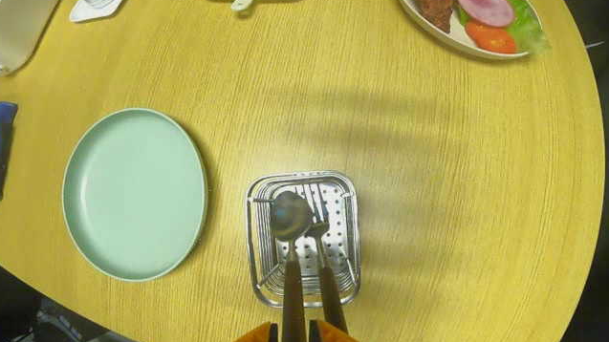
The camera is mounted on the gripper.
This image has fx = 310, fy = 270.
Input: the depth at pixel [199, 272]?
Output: 30.6 centimeters
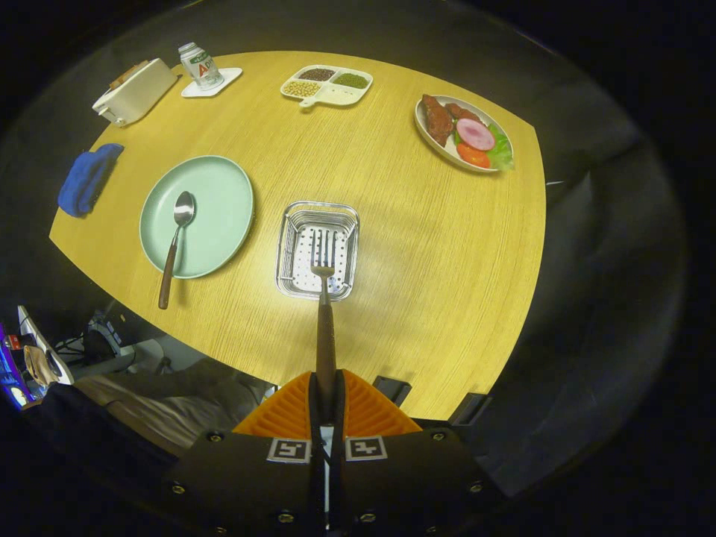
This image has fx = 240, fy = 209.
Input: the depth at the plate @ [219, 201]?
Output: 31.4 centimeters
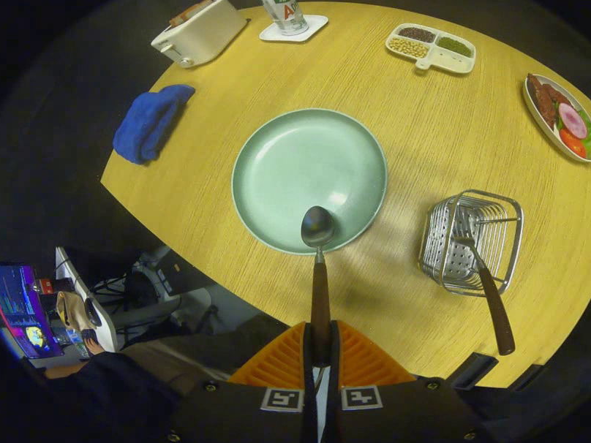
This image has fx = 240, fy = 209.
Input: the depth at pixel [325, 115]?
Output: 30.1 centimeters
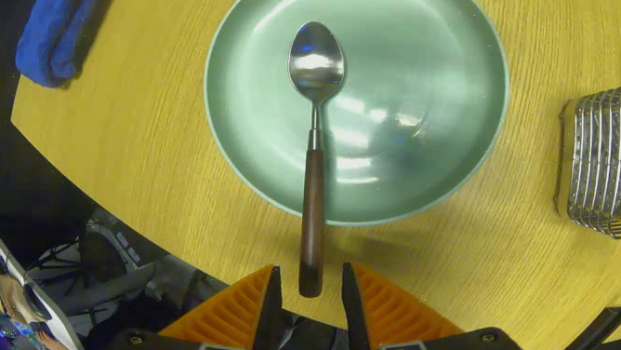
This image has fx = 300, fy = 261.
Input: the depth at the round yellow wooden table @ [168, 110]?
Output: 25.3 centimeters
